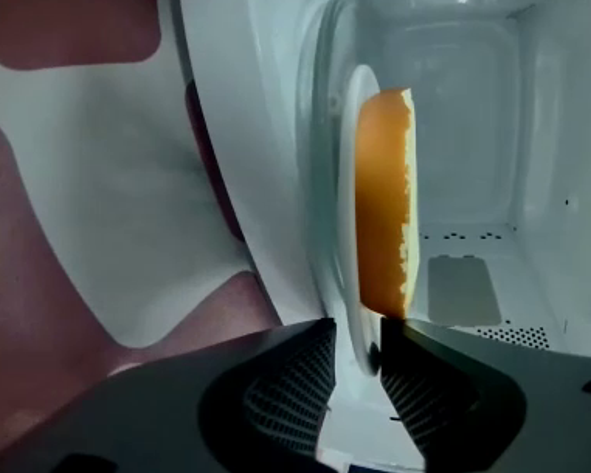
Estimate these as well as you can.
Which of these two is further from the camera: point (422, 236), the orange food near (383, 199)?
point (422, 236)
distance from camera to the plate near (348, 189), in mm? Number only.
83
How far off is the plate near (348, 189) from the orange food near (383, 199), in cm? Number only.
1.4
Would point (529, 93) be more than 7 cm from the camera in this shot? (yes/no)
Yes.
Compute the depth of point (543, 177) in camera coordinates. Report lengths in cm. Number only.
16.4
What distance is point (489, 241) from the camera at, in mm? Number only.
240
